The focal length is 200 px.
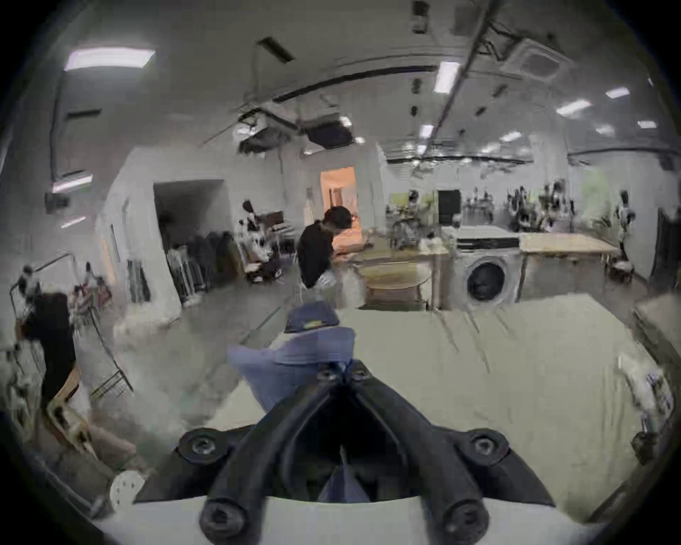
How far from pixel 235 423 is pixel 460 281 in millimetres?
1663

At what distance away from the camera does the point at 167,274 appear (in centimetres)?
278.7

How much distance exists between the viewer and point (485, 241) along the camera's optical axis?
125.3 centimetres

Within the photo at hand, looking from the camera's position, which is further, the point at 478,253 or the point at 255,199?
the point at 255,199

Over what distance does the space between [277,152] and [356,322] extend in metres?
6.372

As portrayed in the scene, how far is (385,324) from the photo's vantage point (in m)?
0.969

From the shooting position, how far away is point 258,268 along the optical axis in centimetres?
354.3

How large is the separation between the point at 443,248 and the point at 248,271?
10.912ft

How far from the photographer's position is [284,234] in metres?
5.647

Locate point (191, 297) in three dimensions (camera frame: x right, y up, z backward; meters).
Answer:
(-3.134, -0.513, -3.489)

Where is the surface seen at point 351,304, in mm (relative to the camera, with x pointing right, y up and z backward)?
(95, -280, -1758)

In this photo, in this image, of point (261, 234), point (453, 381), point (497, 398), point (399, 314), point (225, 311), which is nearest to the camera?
point (497, 398)

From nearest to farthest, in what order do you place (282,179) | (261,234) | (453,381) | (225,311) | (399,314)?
1. (453,381)
2. (399,314)
3. (225,311)
4. (261,234)
5. (282,179)

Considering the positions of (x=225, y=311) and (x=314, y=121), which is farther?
(x=314, y=121)

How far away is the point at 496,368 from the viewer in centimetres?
54.0

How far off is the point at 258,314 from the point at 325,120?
466.6 cm

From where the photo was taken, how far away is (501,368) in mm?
530

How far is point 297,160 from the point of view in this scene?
17.988 ft

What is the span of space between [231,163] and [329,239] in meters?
4.403

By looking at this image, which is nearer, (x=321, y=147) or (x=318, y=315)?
(x=318, y=315)

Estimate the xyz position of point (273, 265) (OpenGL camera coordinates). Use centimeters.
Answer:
(-125.3, 14.1, -363.6)

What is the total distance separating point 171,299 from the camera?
280.0cm

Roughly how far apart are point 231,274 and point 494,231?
483.7 cm
